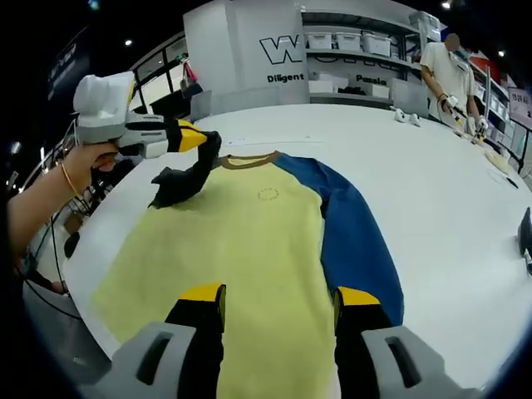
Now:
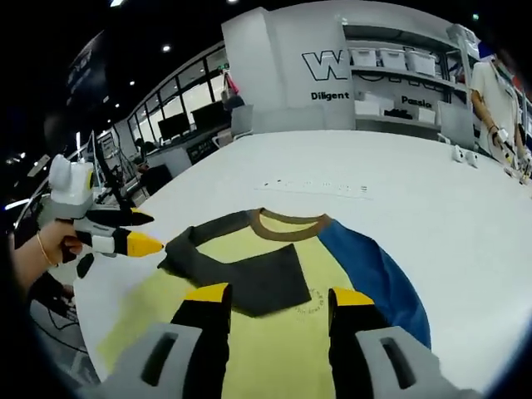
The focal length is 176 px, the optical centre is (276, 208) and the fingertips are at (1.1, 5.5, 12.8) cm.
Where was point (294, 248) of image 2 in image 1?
[254, 171]
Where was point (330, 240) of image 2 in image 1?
[281, 163]
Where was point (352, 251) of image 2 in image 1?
[298, 166]
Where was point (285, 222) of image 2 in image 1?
[247, 159]
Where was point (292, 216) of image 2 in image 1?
[252, 156]
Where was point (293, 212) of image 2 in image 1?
[253, 154]
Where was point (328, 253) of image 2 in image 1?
[280, 169]
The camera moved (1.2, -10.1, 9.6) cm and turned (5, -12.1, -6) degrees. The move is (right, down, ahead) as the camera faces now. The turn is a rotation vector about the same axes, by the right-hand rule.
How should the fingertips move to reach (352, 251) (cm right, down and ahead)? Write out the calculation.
Same point in image 1: (298, 166)
Lens distortion: too large to triangulate
Depth ≈ 21.6 cm
Right of the camera ≈ 10.2 cm
Down from the camera ≈ 5.8 cm
Offset = (right, down, depth) - fingertips = (10.2, 5.8, 21.6) - (1.1, 5.5, 12.8) = (9.1, 0.3, 8.8) cm
Would the fingertips close on that exact spot? no
